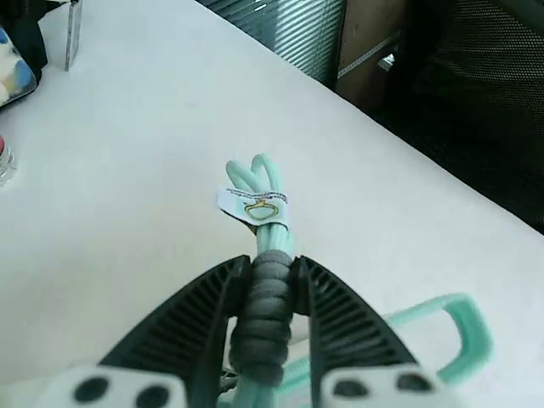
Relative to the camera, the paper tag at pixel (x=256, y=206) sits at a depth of 15.5 centimeters.
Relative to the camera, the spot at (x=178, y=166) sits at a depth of 43.4 centimeters.
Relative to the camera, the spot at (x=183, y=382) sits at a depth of 7.7 centimeters.
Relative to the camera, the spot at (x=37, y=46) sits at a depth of 47.1 centimeters.
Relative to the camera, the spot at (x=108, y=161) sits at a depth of 42.5 centimeters.
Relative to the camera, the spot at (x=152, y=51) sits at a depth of 51.6 centimeters.
